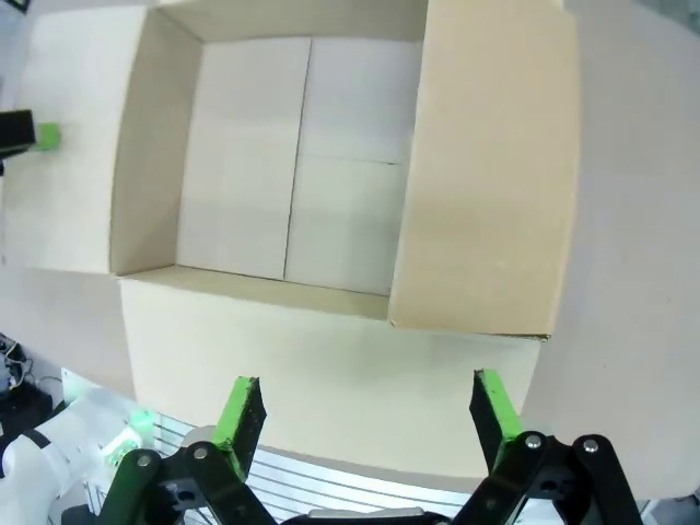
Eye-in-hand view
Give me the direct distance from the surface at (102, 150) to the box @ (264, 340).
About 21.1 cm
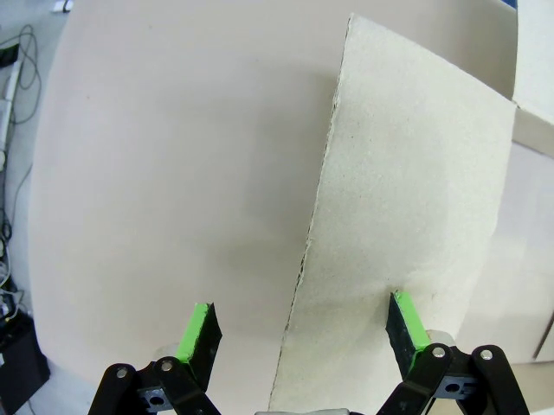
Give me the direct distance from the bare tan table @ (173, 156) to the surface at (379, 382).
About 24.6 cm
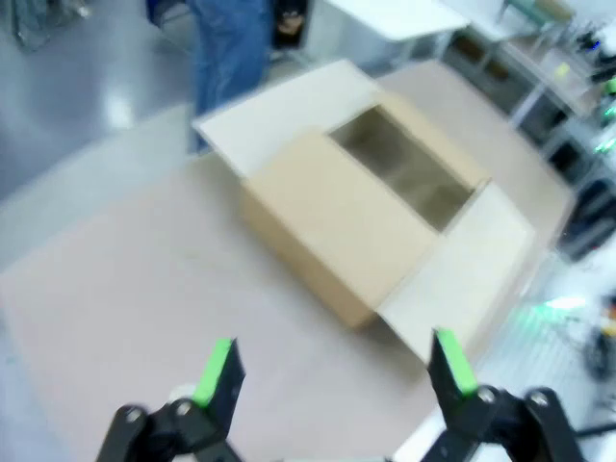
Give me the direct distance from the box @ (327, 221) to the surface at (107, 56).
About 232.4 cm
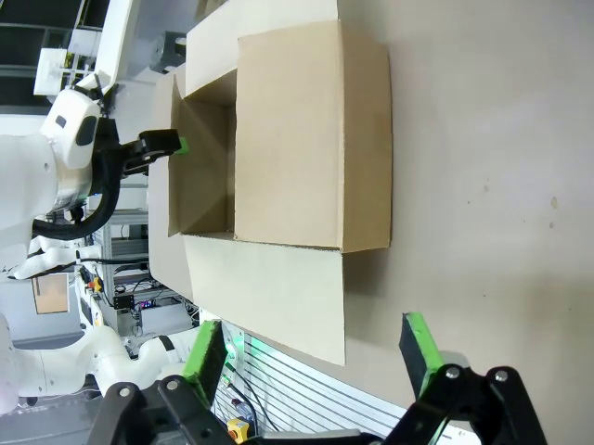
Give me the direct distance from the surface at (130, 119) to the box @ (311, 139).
About 387.7 cm
